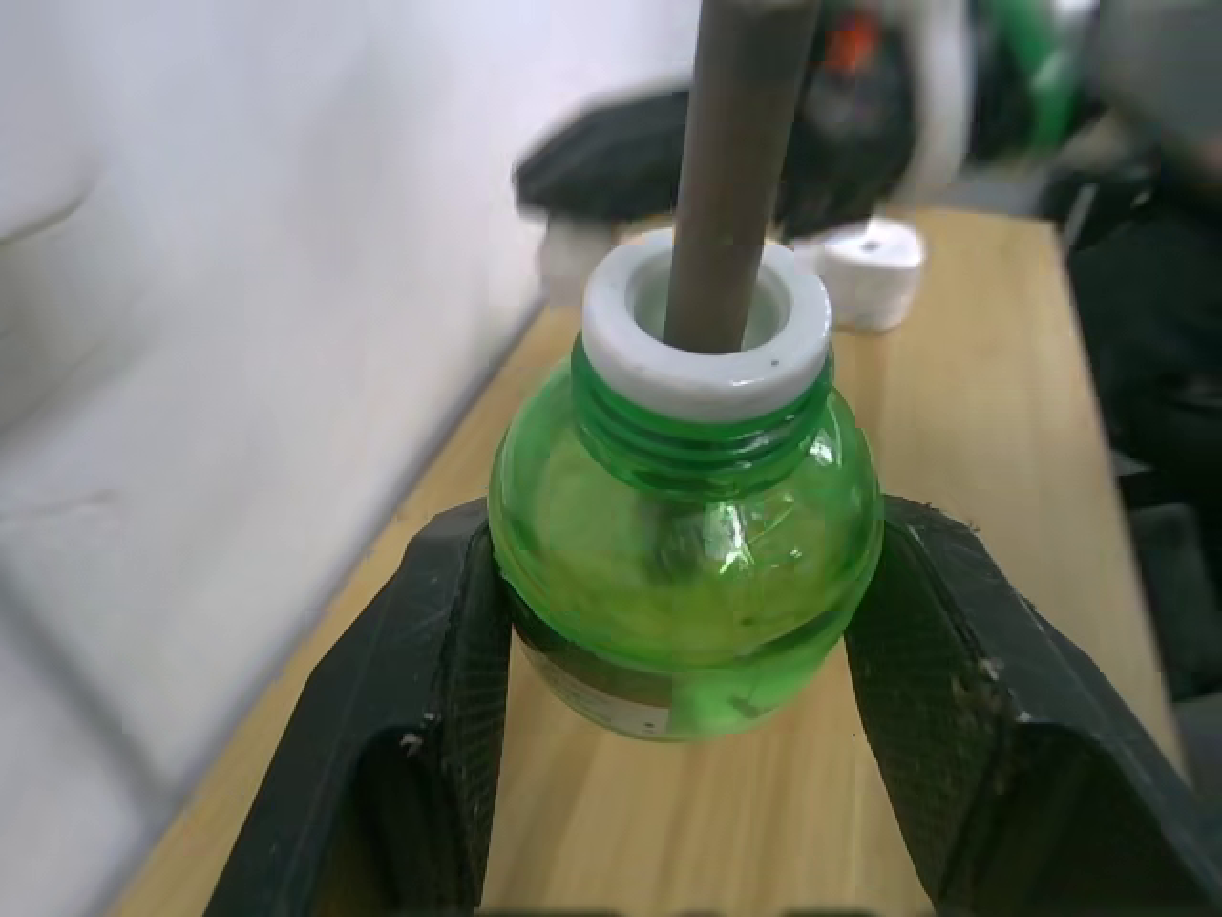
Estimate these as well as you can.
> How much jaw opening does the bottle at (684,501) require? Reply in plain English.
My estimate is 3.8 centimeters.
